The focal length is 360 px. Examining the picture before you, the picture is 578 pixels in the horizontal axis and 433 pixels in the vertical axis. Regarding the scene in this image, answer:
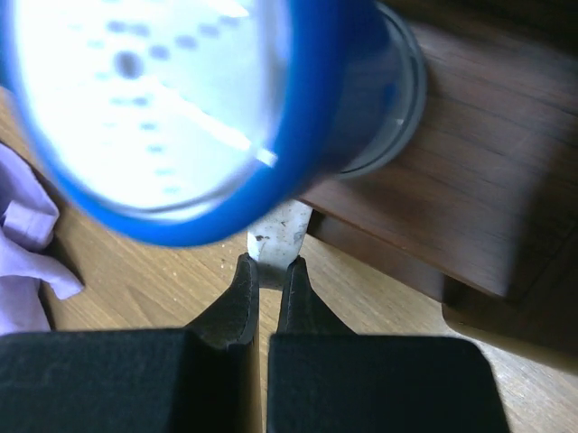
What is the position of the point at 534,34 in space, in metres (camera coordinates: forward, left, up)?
(0.064, -0.044, 0.034)

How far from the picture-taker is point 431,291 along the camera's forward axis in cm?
12.4

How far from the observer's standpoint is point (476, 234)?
76mm

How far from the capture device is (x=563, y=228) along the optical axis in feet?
0.228

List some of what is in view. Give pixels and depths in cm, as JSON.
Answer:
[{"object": "blue-capped cylinder", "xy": [181, 108], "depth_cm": 3.8}]

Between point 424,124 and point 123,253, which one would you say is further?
point 123,253

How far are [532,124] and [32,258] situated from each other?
26.5cm

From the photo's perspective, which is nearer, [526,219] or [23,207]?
[526,219]

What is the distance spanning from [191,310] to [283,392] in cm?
20.5

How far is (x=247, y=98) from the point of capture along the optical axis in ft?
0.117

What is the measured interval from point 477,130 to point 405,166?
0.61 inches

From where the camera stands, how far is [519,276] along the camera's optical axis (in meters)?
0.075

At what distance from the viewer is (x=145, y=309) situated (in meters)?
0.235

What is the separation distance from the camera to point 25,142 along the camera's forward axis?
24.1 centimetres

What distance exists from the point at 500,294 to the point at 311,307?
4.4 cm

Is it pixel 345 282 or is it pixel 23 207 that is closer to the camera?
pixel 345 282

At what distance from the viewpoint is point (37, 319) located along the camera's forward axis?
0.254 metres

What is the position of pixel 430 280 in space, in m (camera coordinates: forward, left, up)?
(0.123, -0.048, -0.022)
